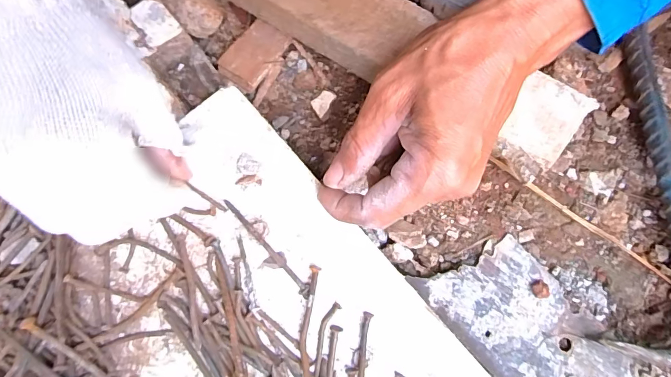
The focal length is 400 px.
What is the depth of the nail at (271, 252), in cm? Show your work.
Endpoints: (227, 200), (307, 294)
Real size ≈ 7.9 cm
Size in the image = √((307 − 227)² + (294 − 200)²) = 123 px
Depth = focal length × real size / size in the image = 400 × 7.9 / 123 = 25.7 cm
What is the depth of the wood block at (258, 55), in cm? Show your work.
Endpoints: (273, 26), (231, 81)
Real size ≈ 5.6 cm
Size in the image = √((273 − 231)² + (81 − 26)²) = 69 px
Depth = focal length × real size / size in the image = 400 × 5.6 / 69 = 32.5 cm
